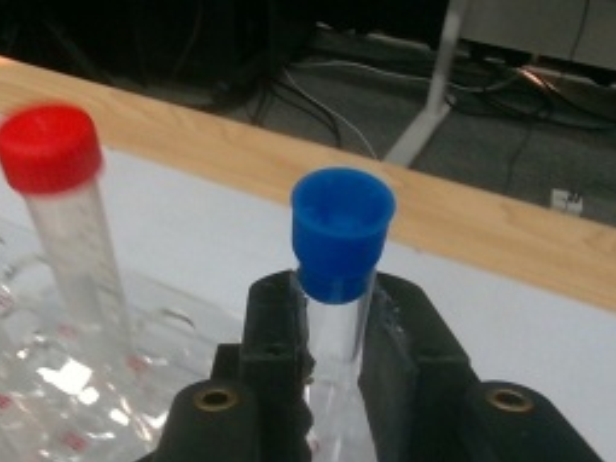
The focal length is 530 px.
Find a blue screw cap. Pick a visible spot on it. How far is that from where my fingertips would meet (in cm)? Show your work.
Where the fingertips would meet: at (320, 320), depth ≈ 11.2 cm
Blue screw cap: at (341, 199), depth ≈ 6.9 cm
Ahead = object depth - fingertip depth = 6.9 - 11.2 = -4.3 cm
Right of the fingertips ≈ -0.1 cm
Down from the fingertips ≈ -1.8 cm
Total distance = √(ahead² + right² + down²) = √((-4.3)² + (-0.1)² + (-1.8)²) = 4.7 cm
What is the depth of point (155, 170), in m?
0.32
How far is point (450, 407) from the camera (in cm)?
7.4
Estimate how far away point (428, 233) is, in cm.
31.1
